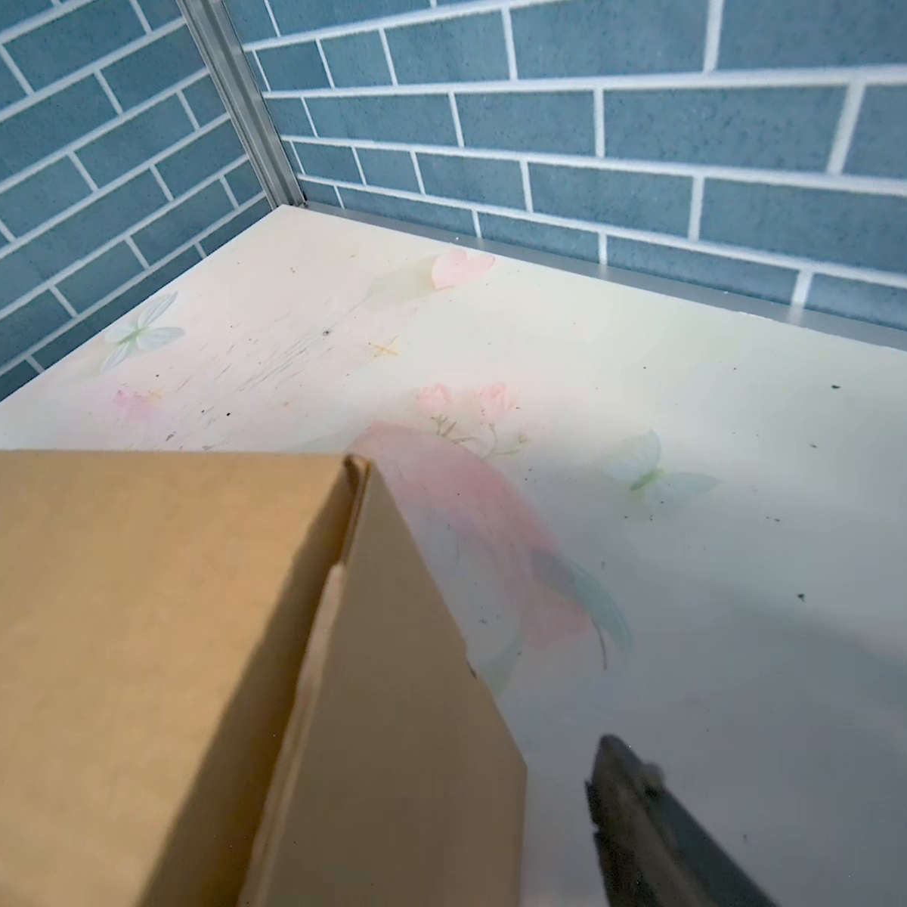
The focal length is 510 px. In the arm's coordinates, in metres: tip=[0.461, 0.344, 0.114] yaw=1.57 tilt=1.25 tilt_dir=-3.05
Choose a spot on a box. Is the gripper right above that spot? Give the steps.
Box: at (131, 666)
Spot straight below the gripper: (491, 863)
Gap right in the picture ≈ -0.019 m
Gap up in the picture ≈ -0.003 m
Picture right, in the arm's axes = (cos(yaw), sin(yaw)) = (cos(1.57), sin(1.57)) = (0.001, 1.000)
Picture up, in the arm's axes = (-sin(yaw), cos(yaw)) = (-1.000, 0.001)
Move = gap right × picture right + gap up × picture up = -0.019 × (0.001, 1.000) + (-0.003) × (-1.000, 0.001) = (0.003, -0.019) m
New position = tip + move = (0.461, 0.344) + (0.003, -0.019) = (0.464, 0.325) m
Distance to move = √(0.003² + (-0.019)²) = 0.019 m
Lined up (within 0.02 m)? 0.019 < 0.02, so yes
